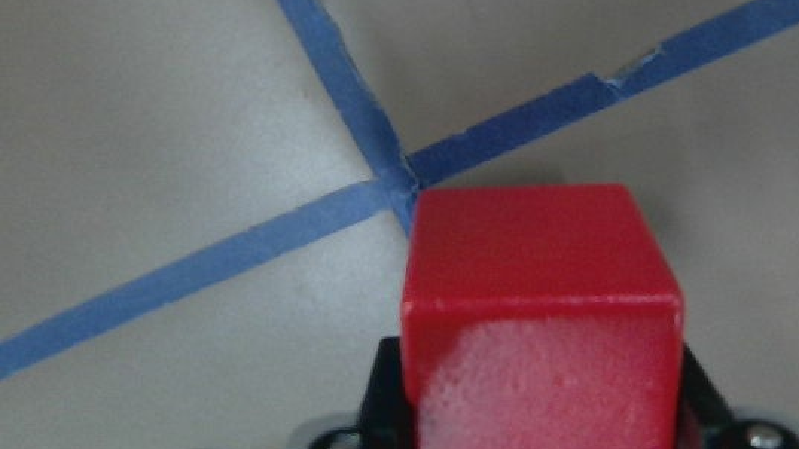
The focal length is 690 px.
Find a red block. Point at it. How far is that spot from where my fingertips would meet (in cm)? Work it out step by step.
Where the fingertips would meet: at (530, 373), depth ≈ 16.0 cm
Red block: at (543, 304), depth ≈ 11.9 cm
Ahead = object depth - fingertip depth = 11.9 - 16.0 = -4.1 cm
Right of the fingertips ≈ -0.1 cm
Down from the fingertips ≈ -2.7 cm
Straight-line distance = √(ahead² + right² + down²) = √((-4.1)² + (-0.1)² + (-2.7)²) = 4.9 cm
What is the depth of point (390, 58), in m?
0.16
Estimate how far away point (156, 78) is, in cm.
16.0
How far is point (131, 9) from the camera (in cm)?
15.5
